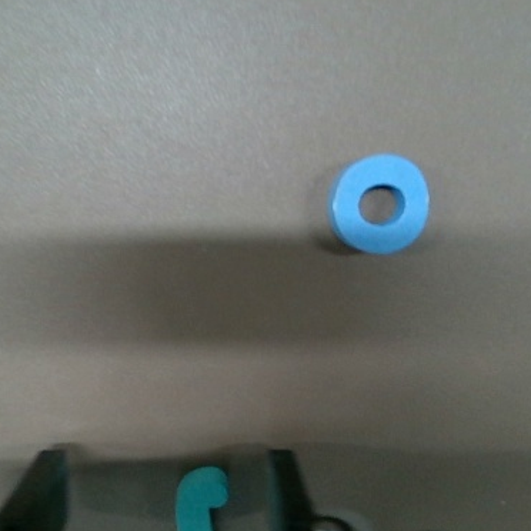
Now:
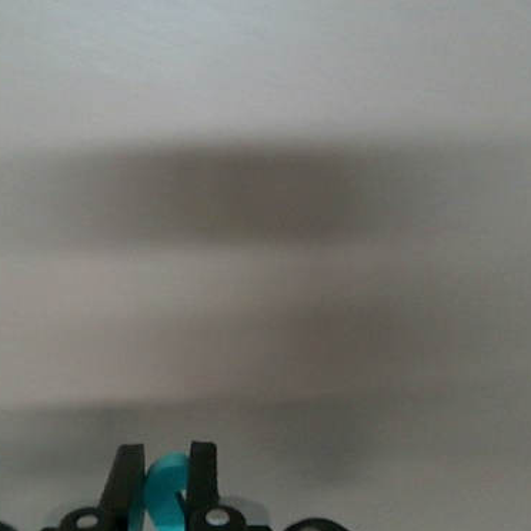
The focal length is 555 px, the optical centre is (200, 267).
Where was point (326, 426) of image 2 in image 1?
[45, 436]
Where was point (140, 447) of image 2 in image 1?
on the gripper
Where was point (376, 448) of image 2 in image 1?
[106, 468]
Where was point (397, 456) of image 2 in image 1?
[132, 478]
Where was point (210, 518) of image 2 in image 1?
on the gripper
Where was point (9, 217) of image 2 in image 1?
out of view
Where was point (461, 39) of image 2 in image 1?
out of view
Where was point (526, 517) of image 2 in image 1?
out of view
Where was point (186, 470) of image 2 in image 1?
on the gripper
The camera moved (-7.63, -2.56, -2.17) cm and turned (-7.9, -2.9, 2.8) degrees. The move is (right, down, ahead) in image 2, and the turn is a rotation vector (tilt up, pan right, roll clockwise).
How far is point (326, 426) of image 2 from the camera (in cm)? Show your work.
In image 1: (45, 436)
Lens distortion: small
Corrected for the turn = (45, 436) rotated by (7.9, 2.9, -2.8) degrees = (86, 360)
Shift in x = 86 − 326 = -240 px
Pixels from centre = 86 − 200 = -114 px
Depth = (focal length × move right − pixels from centre × move ahead) / shift = (555 × (-7.63) − (-114) × (-2.17)) / (-240) = (-4234.65 − 247.38) / (-240) = -4482.03 / (-240) = 18.7 cm
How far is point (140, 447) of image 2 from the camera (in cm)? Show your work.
In image 1: it moves with the camera, so can't triangulate
Depth ≈ 15.8 cm
